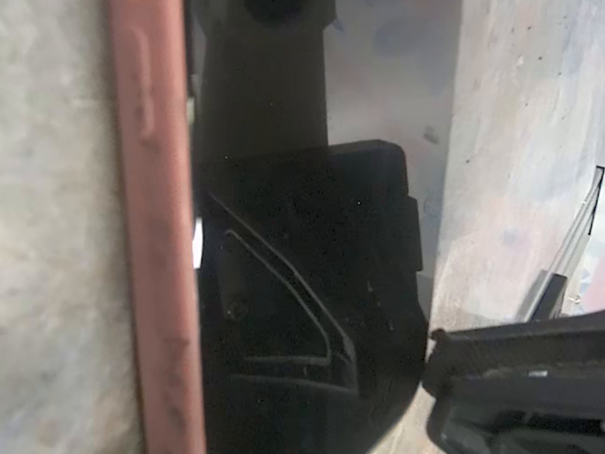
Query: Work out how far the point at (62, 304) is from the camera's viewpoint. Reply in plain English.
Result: The camera is separated from the point at (62, 304) by 7.2 centimeters.
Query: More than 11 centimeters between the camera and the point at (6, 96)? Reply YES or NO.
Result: NO.
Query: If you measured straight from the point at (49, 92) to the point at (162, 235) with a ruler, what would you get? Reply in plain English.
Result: distance from the point at (49, 92) to the point at (162, 235) is roughly 2.1 centimeters
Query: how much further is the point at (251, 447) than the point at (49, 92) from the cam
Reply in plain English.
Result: The difference in camera distance, the point at (251, 447) minus the point at (49, 92), is 3.4 centimeters.
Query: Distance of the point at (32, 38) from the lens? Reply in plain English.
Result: The camera is separated from the point at (32, 38) by 5.9 centimeters.
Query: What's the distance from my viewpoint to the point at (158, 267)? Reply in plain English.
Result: The z-distance from the camera to the point at (158, 267) is 7.7 centimeters.
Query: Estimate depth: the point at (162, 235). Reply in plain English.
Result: The point at (162, 235) sits 7.5 centimeters from the camera.
